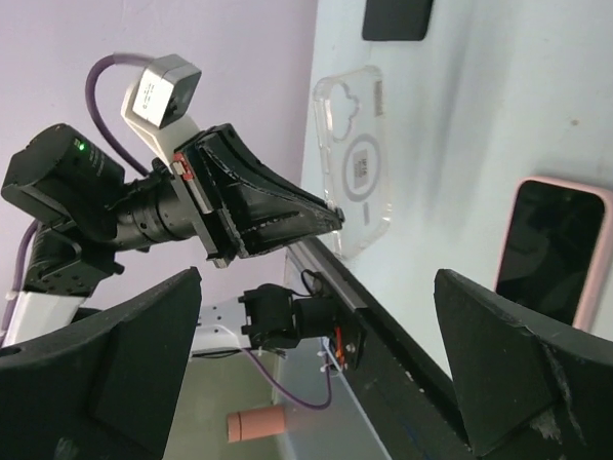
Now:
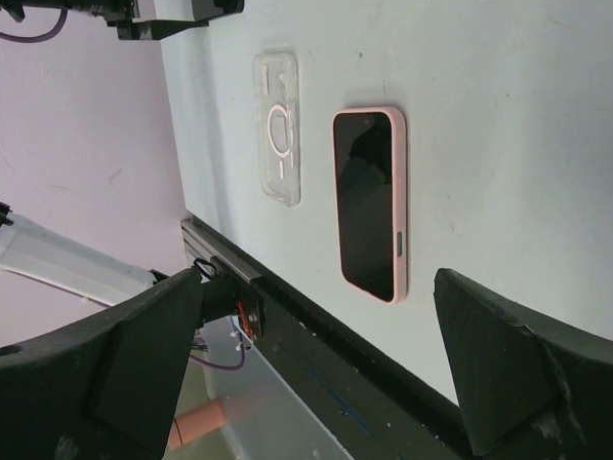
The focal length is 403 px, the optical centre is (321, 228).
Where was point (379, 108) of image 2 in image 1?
[590, 188]
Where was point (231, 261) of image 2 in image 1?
[336, 282]
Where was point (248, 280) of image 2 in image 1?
[353, 308]
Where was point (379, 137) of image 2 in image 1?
[583, 219]
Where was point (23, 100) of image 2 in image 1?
hidden
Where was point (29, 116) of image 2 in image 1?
hidden
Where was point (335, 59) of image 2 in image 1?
[535, 119]
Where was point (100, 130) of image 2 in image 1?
[238, 129]
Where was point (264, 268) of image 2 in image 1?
[373, 299]
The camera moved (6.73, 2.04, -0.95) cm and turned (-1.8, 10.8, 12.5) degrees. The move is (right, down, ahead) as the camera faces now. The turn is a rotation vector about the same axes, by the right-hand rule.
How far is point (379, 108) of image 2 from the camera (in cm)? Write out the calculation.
Same point in image 1: (590, 188)
Lens distortion: small
With the camera's turn undone = (590, 188) rotated by (1.8, -10.8, -12.5) degrees = (479, 135)
Shift in x = 479 - 379 = 100 px
Pixels from centre = 479 - 321 = 158 px
Depth = (focal length × move right - pixels from centre × move ahead) / shift = (403 × 6.73 - 158 × (-0.95)) / 100 = (2712.19 - (-150.1)) / 100 = 2862.29 / 100 = 28.6 cm
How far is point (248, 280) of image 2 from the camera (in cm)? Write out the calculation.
Same point in image 1: (353, 308)
Lens distortion: small
With the camera's turn undone = (353, 308) rotated by (1.8, -10.8, -12.5) degrees = (293, 294)
Shift in x = 293 - 248 = 45 px
Pixels from centre = 293 - 321 = -28 px
Depth = (focal length × move right - pixels from centre × move ahead) / shift = (403 × 6.73 - (-28) × (-0.95)) / 45 = (2712.19 - 26.6) / 45 = 2685.59 / 45 = 59.7 cm
